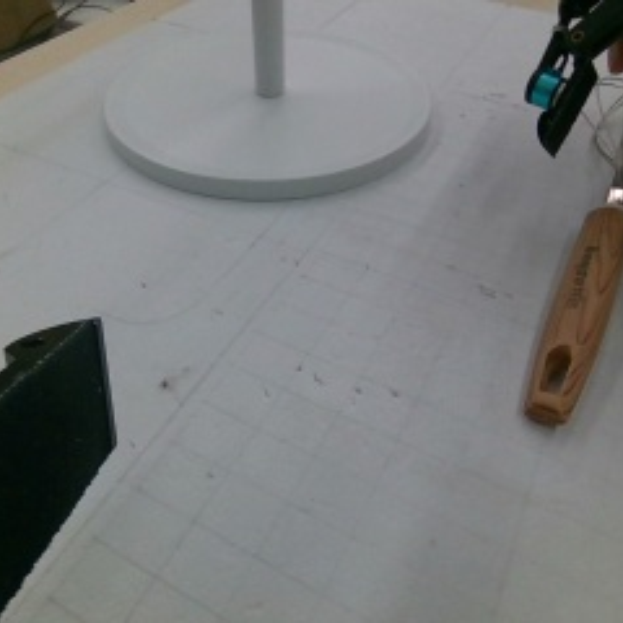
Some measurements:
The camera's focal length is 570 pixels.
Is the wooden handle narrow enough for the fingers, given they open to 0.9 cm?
No
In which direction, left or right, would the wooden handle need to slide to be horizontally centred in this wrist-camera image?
Left
